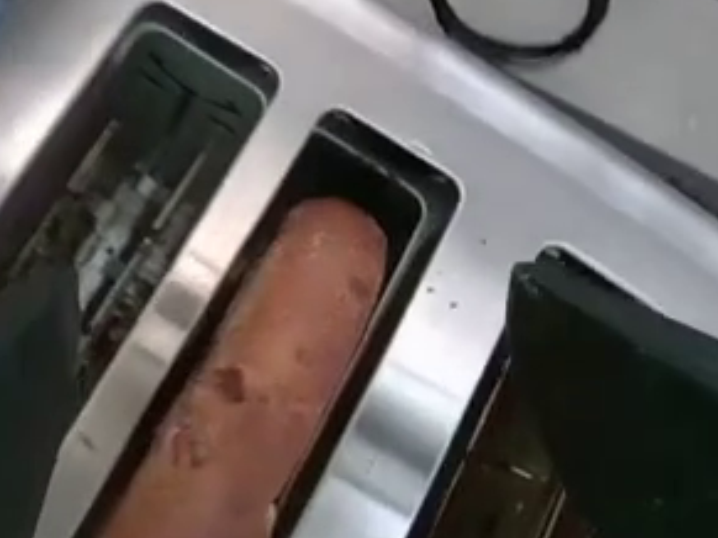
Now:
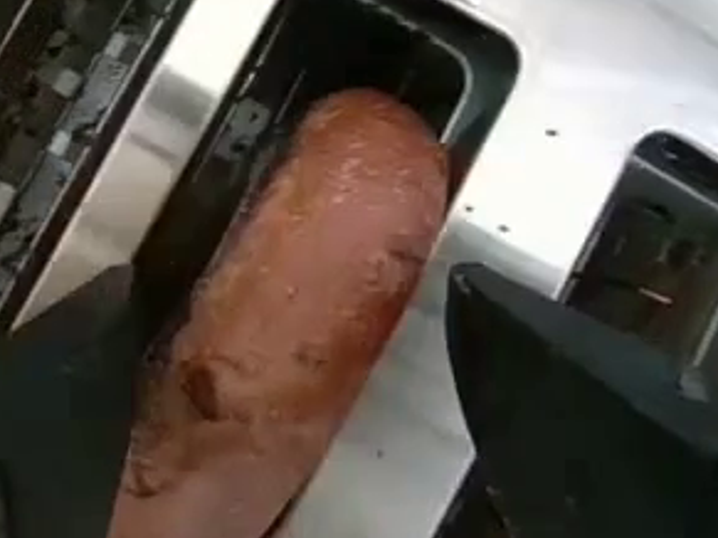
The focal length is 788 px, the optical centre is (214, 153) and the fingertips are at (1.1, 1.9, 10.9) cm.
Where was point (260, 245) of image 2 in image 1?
[263, 288]
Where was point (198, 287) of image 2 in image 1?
[223, 323]
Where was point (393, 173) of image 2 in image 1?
[348, 241]
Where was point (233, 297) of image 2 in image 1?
[248, 323]
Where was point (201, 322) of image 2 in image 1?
[227, 342]
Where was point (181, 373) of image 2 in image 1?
[216, 376]
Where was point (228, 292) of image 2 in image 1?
[244, 321]
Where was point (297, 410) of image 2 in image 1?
[297, 394]
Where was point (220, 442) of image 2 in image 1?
[248, 418]
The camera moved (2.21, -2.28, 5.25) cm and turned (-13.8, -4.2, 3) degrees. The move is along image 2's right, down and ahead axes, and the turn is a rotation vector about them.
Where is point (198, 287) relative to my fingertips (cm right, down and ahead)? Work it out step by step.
Match in image 1: (223, 323)
Lens distortion: small
Without the rotation = (223, 323) rotated by (13.8, 4.2, -3) degrees = (284, 129)
Disparity in y = 129 − 287 = -158 px
Pixels from centre = 129 − 153 = -24 px
Depth = (focal length × move down − pixels from centre × move ahead) / disparity = (788 × (-2.28) − (-24) × 5.25) / (-158) = (-1796.64 − (-126)) / (-158) = -1670.64 / (-158) = 10.6 cm
Right of the camera = (x − centre x) × depth / focal length = (198 − 214) × 10.6 / 788 = -0.2 cm
Down from the camera = (y − centre y) × depth / focal length = (287 − 153) × 10.6 / 788 = 1.8 cm
From the fingertips = (right, down, depth) − fingertips = (-0.2, 1.8, 10.6) − (1.1, 1.9, 10.9) = (-1.3, -0.1, -0.3) cm
Would the fingertips close on that exact spot? yes
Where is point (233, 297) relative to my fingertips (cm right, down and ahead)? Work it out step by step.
Match in image 1: (248, 323)
Lens distortion: small
Without the rotation = (248, 323) rotated by (13.8, 4.2, -3) degrees = (309, 128)
Disparity in y = 128 − 297 = -169 px
Pixels from centre = 128 − 153 = -25 px
Depth = (focal length × move down − pixels from centre × move ahead) / disparity = (788 × (-2.28) − (-25) × 5.25) / (-169) = (-1796.64 − (-131.25)) / (-169) = -1665.39 / (-169) = 9.9 cm
Right of the camera = (x − centre x) × depth / focal length = (233 − 214) × 9.9 / 788 = 0.2 cm
Down from the camera = (y − centre y) × depth / focal length = (297 − 153) × 9.9 / 788 = 1.8 cm
From the fingertips = (right, down, depth) − fingertips = (0.2, 1.8, 9.9) − (1.1, 1.9, 10.9) = (-0.9, -0.1, -1.0) cm
Would the fingertips close on that exact spot? yes
